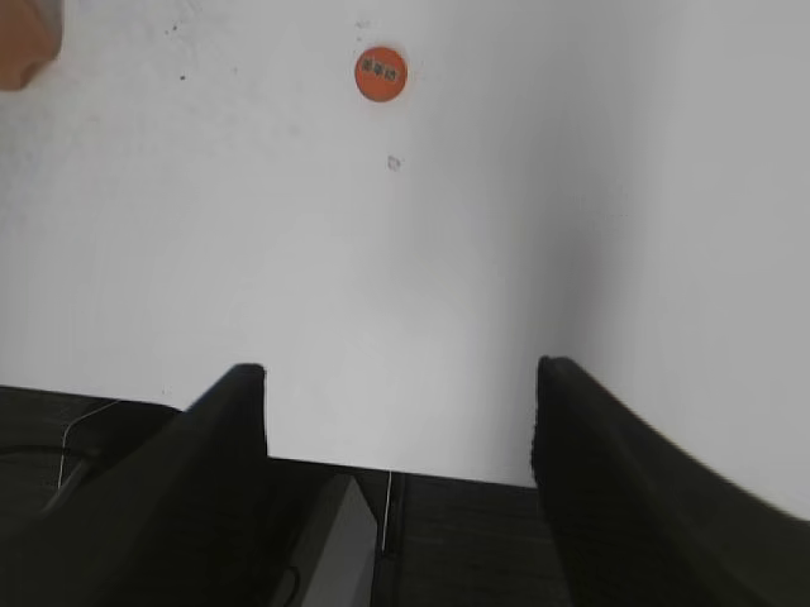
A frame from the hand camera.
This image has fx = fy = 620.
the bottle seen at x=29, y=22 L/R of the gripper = left
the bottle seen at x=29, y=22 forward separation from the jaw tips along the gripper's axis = 0.277 m
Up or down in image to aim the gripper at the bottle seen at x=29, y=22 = up
